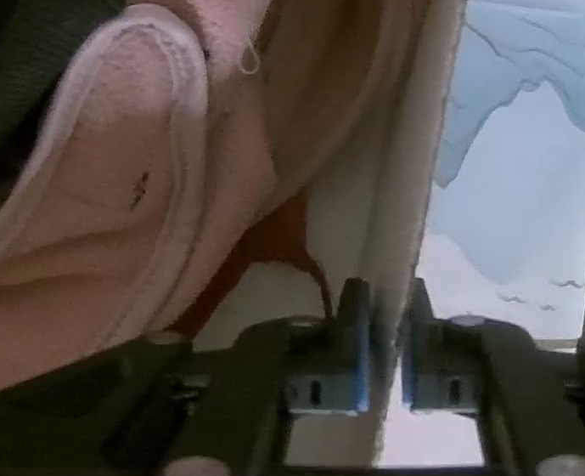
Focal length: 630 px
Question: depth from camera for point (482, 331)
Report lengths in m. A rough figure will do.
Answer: Close to 0.10 m.

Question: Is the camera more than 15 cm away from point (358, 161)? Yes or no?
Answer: Yes.

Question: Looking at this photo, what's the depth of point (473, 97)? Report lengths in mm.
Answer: The camera is 247 mm from point (473, 97).

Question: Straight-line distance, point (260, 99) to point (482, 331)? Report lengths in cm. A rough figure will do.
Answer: Estimated: 11 cm.

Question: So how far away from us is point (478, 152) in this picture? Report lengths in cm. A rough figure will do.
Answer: Approximately 25 cm.

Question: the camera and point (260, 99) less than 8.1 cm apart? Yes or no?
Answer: No.

